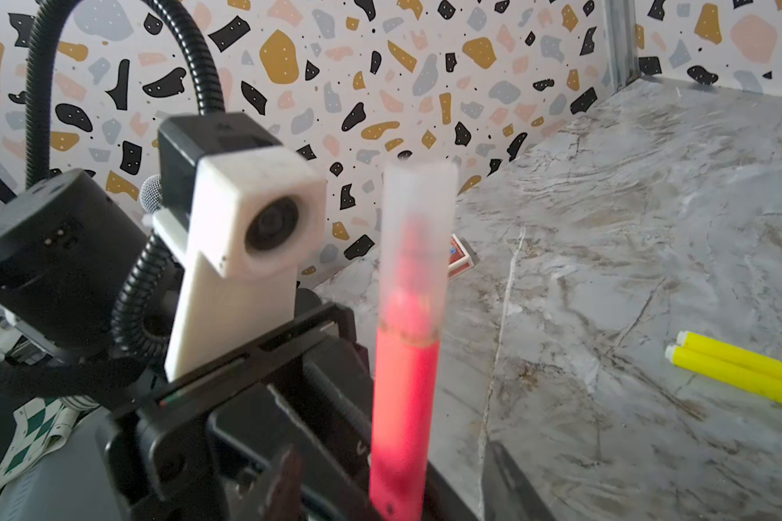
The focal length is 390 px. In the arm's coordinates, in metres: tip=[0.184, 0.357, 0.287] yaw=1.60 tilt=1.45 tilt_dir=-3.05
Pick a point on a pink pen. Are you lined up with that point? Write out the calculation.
Pink pen: at (409, 419)
Going straight down, the gripper lands at: (392, 469)
Gap right in the picture ≈ 0.009 m
Gap up in the picture ≈ 0.003 m
Picture right, in the arm's axes = (cos(yaw), sin(yaw)) = (cos(1.60), sin(1.60)) = (-0.029, 1.000)
Picture up, in the arm's axes = (-sin(yaw), cos(yaw)) = (-1.000, -0.029)
Move = gap right * picture right + gap up * picture up = 0.009 * (-0.029, 1.000) + 0.003 * (-1.000, -0.029) = (-0.003, 0.009) m
New position = tip + move = (0.184, 0.357) + (-0.003, 0.009) = (0.181, 0.366) m
Distance to move = sqrt((-0.003)^2 + 0.009^2) = 0.009 m
Lined up (within 0.02 m)? 0.009 < 0.02, so yes
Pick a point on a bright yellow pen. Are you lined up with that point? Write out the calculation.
Bright yellow pen: at (756, 383)
Going straight down, the gripper lands at: (392, 469)
Gap right in the picture ≈ 0.192 m
Gap up in the picture ≈ 0.134 m
Picture right, in the arm's axes = (cos(yaw), sin(yaw)) = (cos(1.60), sin(1.60)) = (-0.029, 1.000)
Picture up, in the arm's axes = (-sin(yaw), cos(yaw)) = (-1.000, -0.029)
Move = gap right * picture right + gap up * picture up = 0.192 * (-0.029, 1.000) + 0.134 * (-1.000, -0.029) = (-0.140, 0.188) m
New position = tip + move = (0.184, 0.357) + (-0.140, 0.188) = (0.044, 0.545) m
Distance to move = sqrt((-0.140)^2 + 0.188^2) = 0.234 m
Lined up (within 0.02 m)? 0.234 >= 0.02, so no
